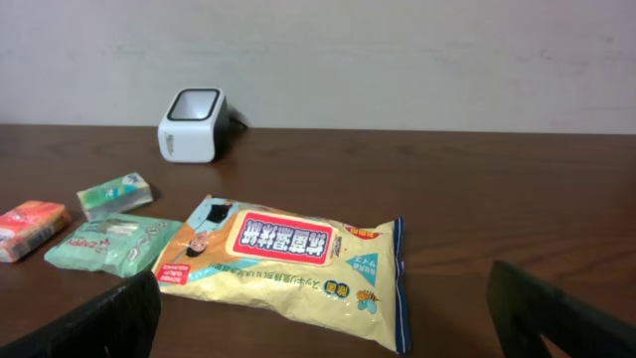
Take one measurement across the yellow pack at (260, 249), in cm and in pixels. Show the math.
True span ≈ 19.9 cm
Edge pixels: (180, 229), (402, 285)
Span in pixels = √((402 - 180)² + (285 - 229)²) = 229 px
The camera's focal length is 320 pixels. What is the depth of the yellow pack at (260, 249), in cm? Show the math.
Depth = focal length · true span / span in pixels = 320 · 19.9 / 229 = 27.8 cm
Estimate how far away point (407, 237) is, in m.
0.346
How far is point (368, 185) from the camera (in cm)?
43.5
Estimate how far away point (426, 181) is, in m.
0.437
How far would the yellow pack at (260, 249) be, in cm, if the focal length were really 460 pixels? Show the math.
Depth = focal length · true span / span in pixels = 460 · 19.9 / 229 = 40.0 cm
